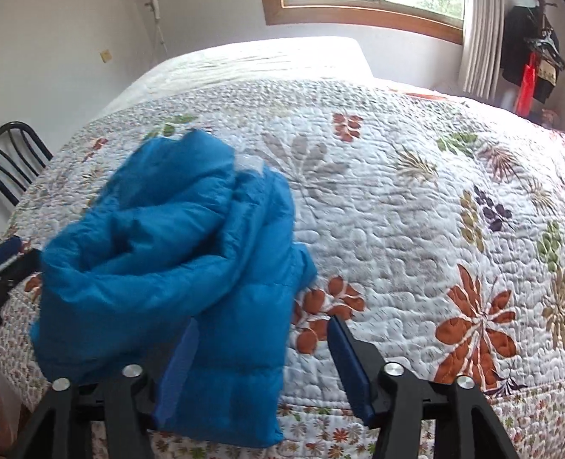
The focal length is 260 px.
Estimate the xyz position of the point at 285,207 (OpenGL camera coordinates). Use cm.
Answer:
(0.2, 2.0, -23.4)

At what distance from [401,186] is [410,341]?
0.200 meters

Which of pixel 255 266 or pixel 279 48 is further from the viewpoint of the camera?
pixel 279 48

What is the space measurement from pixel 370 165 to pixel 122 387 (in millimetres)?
371

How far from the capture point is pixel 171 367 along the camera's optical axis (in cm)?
7.3

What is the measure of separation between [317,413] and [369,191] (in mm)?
262

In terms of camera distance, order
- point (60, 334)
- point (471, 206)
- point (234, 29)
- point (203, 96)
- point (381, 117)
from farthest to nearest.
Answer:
1. point (234, 29)
2. point (203, 96)
3. point (381, 117)
4. point (471, 206)
5. point (60, 334)

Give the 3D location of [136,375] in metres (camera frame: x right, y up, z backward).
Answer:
(-0.044, -0.044, -0.061)

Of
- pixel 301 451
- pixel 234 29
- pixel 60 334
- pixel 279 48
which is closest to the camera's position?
pixel 60 334

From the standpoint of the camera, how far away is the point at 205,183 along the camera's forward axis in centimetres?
18.5

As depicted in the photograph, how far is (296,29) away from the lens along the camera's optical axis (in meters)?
1.477

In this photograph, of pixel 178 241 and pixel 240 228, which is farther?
pixel 240 228

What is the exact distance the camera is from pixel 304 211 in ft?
1.019

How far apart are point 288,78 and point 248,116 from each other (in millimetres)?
221

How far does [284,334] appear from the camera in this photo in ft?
0.573

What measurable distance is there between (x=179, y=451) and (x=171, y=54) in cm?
228.9

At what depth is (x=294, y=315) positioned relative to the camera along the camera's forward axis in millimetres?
237

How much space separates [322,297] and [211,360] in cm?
12.6

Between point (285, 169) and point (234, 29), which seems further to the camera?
point (234, 29)

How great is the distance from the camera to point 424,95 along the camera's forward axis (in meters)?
0.570

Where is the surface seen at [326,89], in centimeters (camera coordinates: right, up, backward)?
(10.4, 31.8, -52.4)

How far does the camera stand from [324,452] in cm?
15.4

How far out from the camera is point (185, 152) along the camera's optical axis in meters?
0.196
